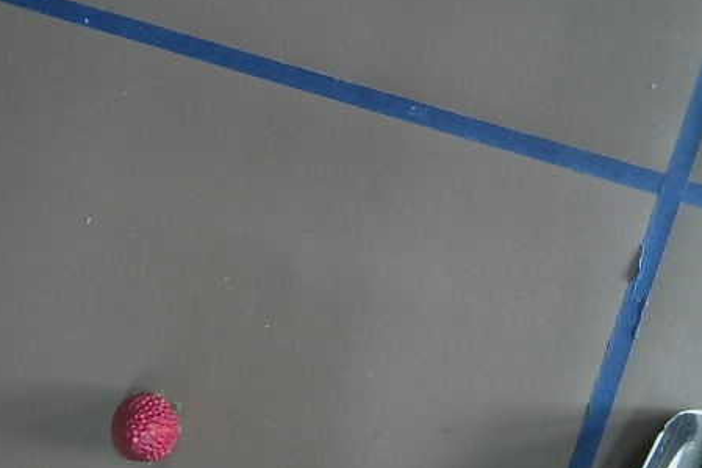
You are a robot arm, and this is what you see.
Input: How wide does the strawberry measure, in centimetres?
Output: 3 cm
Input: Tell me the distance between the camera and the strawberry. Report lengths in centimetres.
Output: 32 cm
